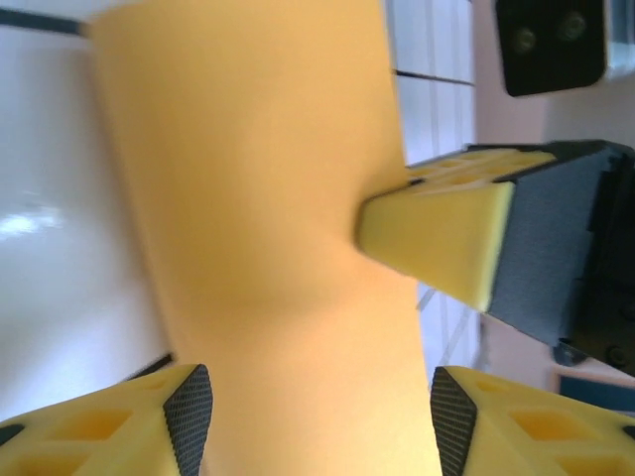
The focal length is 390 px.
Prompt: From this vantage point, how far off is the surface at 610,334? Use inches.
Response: 4.8 inches.

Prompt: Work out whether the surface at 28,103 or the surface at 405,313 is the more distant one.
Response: The surface at 405,313.

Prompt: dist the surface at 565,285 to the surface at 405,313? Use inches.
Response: 1.9 inches.

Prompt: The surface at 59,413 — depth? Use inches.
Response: 2.7 inches.

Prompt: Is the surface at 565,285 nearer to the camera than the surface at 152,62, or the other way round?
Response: The surface at 152,62.

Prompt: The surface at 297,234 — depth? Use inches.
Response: 4.0 inches.

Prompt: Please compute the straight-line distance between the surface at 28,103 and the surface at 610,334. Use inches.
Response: 6.9 inches.

